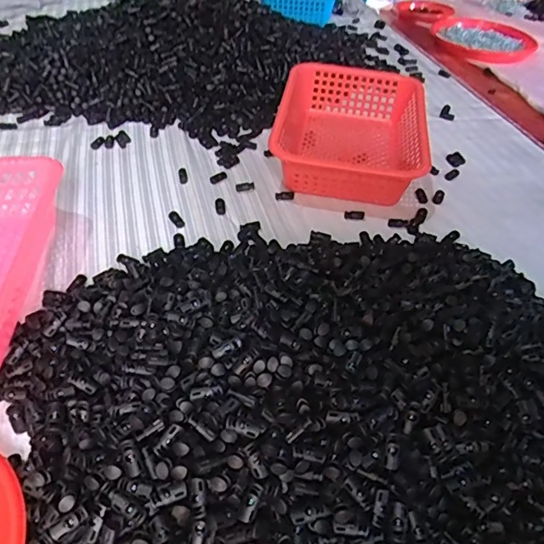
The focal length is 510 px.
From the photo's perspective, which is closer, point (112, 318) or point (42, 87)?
point (112, 318)

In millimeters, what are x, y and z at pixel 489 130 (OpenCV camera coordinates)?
(404, -263, 958)

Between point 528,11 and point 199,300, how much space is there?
4.709ft

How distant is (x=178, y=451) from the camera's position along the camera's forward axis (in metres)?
0.39

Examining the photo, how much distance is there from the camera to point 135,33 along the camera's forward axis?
91.2cm

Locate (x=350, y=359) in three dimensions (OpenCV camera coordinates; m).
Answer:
(0.067, 0.074, 0.436)

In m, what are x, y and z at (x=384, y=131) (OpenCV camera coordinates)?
(0.192, -0.240, 0.879)

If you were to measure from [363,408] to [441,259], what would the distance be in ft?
0.87

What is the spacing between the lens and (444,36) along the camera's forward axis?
1.23 meters

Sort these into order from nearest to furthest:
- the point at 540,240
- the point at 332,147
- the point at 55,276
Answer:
the point at 55,276 → the point at 540,240 → the point at 332,147

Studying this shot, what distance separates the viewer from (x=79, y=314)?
0.50 metres

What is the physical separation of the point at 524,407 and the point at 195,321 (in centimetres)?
29.7

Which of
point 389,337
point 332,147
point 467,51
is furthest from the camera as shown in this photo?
point 467,51

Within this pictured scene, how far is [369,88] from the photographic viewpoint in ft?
2.80

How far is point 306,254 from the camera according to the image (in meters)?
0.57

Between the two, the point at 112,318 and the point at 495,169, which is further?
the point at 495,169

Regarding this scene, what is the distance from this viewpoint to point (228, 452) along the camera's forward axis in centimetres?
39.3

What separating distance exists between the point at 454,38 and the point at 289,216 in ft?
2.67

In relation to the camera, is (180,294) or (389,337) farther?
(180,294)

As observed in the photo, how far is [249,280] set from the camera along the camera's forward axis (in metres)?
0.53

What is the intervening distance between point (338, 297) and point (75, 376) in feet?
0.83

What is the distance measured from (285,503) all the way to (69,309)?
0.28 meters

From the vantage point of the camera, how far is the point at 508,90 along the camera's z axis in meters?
1.07
